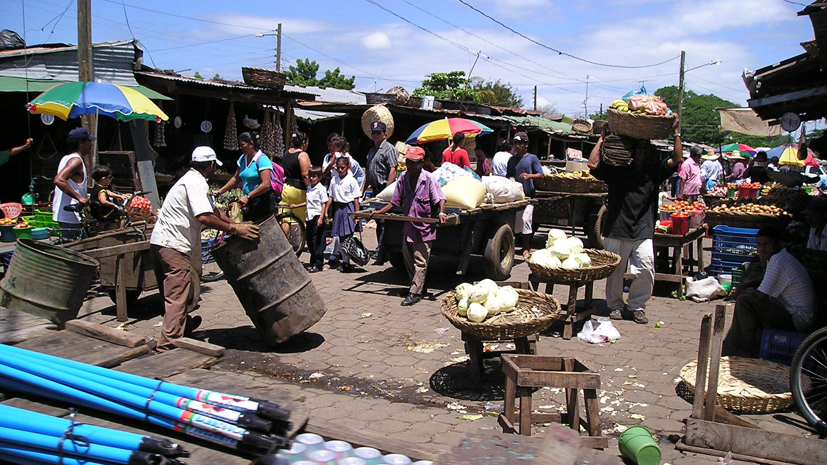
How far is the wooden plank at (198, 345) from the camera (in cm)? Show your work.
Edge pixels: (172, 340), (224, 353)
True size ≈ 27.5 cm
Size in pixels = √((224 − 172)² + (353 − 340)²) = 54 px
Focal length ≈ 620 px
Depth = focal length × true size / size in pixels = 620 × 27.5 / 54 = 315.7 cm
